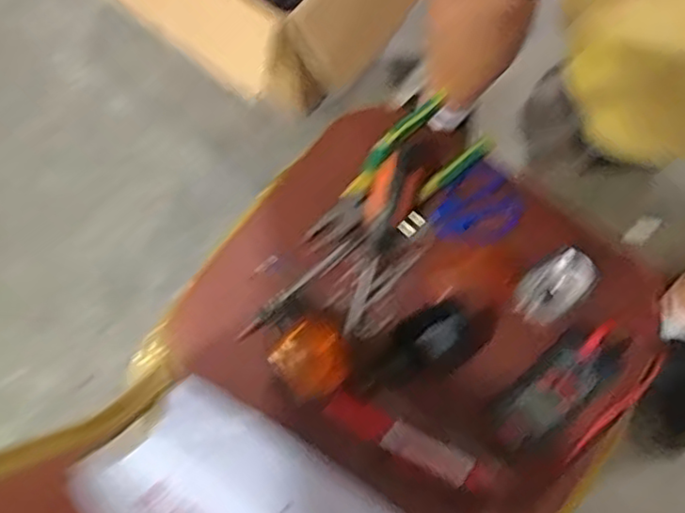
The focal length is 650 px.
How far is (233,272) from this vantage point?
0.608 meters

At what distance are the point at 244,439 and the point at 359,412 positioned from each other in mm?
109

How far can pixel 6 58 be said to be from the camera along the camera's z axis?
1.111m

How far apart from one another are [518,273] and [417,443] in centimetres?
17.6

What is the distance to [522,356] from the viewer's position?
572mm

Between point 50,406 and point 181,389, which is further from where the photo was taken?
point 50,406

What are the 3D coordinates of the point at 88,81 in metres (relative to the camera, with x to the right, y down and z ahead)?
(-0.449, -0.311, 1.132)

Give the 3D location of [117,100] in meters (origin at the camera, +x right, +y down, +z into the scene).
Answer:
(-0.399, -0.278, 1.134)

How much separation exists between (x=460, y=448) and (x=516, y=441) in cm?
4.7

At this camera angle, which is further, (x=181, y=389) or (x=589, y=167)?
(x=589, y=167)

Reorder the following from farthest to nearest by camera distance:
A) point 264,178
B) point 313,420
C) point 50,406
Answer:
point 264,178 → point 50,406 → point 313,420

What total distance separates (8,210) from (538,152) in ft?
2.997

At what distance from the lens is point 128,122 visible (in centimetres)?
112.5

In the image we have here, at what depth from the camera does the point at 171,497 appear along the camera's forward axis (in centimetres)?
52.8

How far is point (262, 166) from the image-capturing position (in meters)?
1.130

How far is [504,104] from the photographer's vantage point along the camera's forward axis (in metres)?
1.154

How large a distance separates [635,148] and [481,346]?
1.469 feet

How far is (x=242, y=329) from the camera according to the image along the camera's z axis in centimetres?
59.2

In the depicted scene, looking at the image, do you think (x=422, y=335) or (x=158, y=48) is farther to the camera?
(x=158, y=48)

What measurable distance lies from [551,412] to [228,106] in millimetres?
785

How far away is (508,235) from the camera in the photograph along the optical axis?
0.597 m

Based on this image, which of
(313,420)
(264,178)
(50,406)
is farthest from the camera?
(264,178)

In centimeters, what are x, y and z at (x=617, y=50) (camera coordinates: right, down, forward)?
(34.7, -26.1, 83.2)
